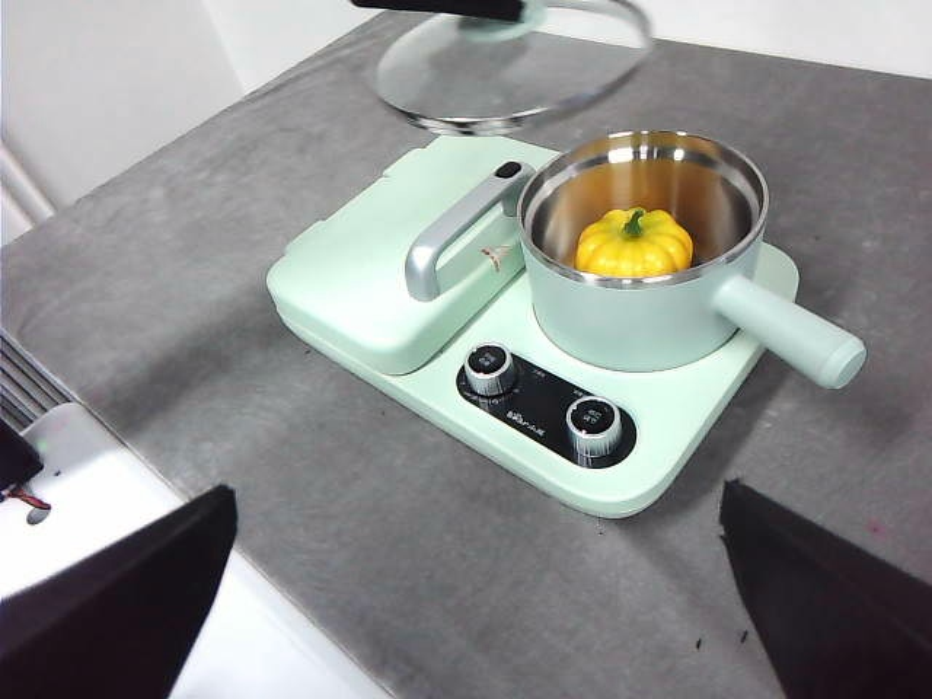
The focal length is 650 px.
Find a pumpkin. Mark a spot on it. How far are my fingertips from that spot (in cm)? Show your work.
Where the fingertips would meet: at (483, 505), depth ~ 12.3 cm
Pumpkin: at (634, 243), depth ~ 45.0 cm
Forward = object depth - fingertip depth = 45.0 - 12.3 = 32.7 cm
Right of the fingertips ~ 10.6 cm
Down from the fingertips ~ -10.1 cm
Straight-line distance = sqrt(forward**2 + right**2 + down**2) = sqrt(32.7**2 + 10.6**2 + (-10.1)**2) = 35.8 cm
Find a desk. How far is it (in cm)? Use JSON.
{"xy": [219, 261], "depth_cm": 70.4}
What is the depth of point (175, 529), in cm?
10.3
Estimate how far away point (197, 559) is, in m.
0.108
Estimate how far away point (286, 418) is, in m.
0.542
